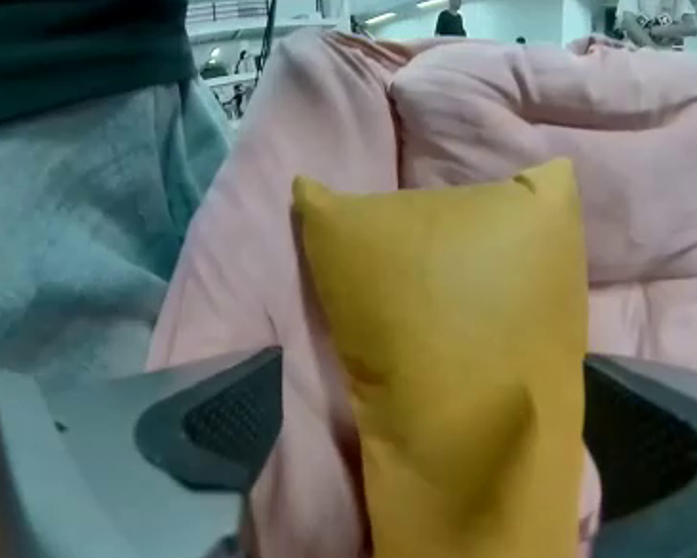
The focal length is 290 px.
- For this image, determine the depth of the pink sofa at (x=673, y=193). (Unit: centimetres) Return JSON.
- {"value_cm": 12.8}
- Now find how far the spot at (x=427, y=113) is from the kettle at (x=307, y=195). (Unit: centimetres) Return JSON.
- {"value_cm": null}
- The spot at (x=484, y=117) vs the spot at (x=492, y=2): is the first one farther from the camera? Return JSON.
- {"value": false}
